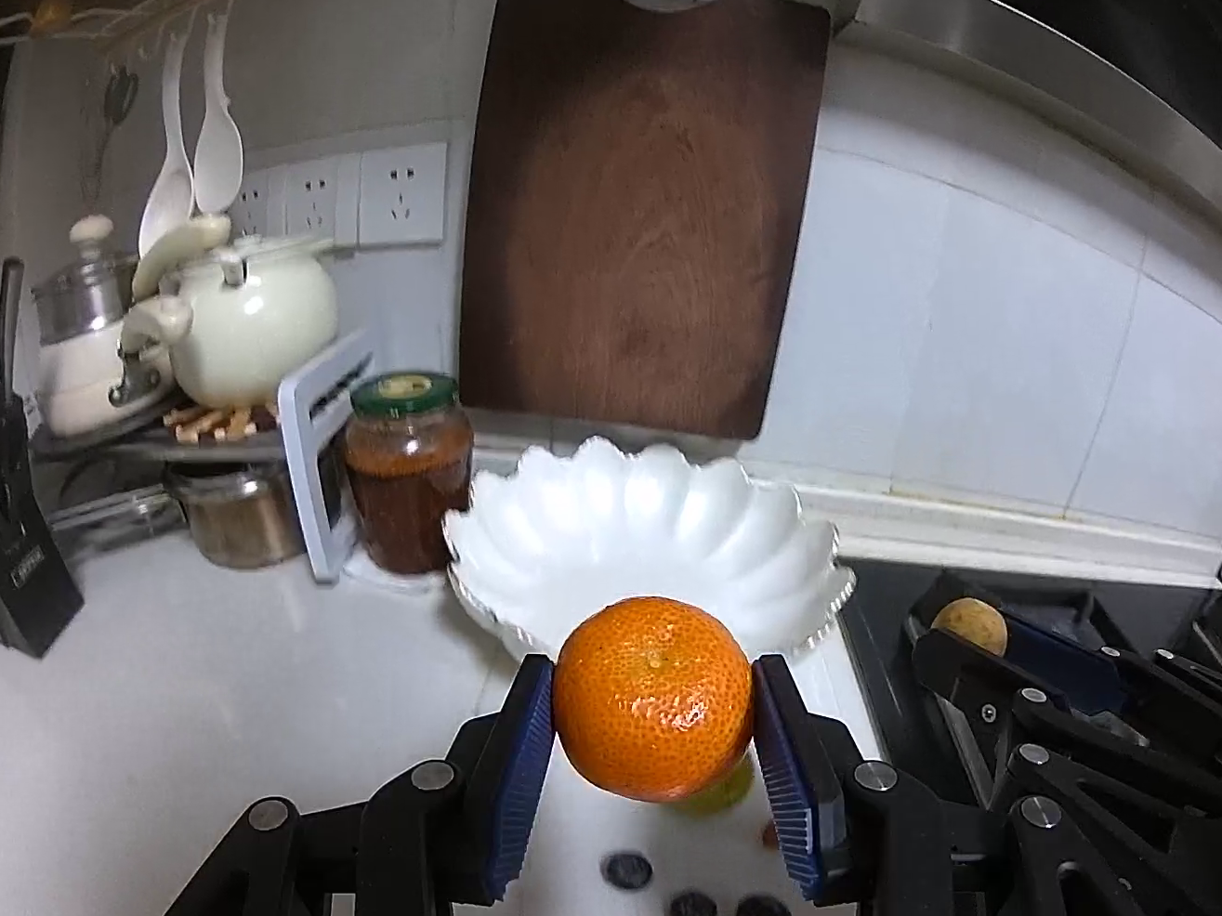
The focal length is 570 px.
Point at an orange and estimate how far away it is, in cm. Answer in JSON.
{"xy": [650, 698], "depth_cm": 10.1}
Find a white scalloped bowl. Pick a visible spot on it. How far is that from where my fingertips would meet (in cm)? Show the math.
Where the fingertips would meet: at (651, 671), depth ≈ 13.1 cm
White scalloped bowl: at (563, 539), depth ≈ 47.0 cm
Ahead = object depth - fingertip depth = 47.0 - 13.1 = 33.9 cm
Right of the fingertips ≈ -7.3 cm
Down from the fingertips ≈ -2.1 cm
Total distance = √(ahead² + right² + down²) = √(33.9² + (-7.3)² + (-2.1)²) = 34.7 cm
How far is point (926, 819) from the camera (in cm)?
6.1
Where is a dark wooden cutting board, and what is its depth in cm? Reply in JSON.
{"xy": [640, 145], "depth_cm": 36.8}
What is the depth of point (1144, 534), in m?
0.559
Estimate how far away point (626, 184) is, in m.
0.385
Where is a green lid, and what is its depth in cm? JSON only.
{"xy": [403, 392], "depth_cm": 37.1}
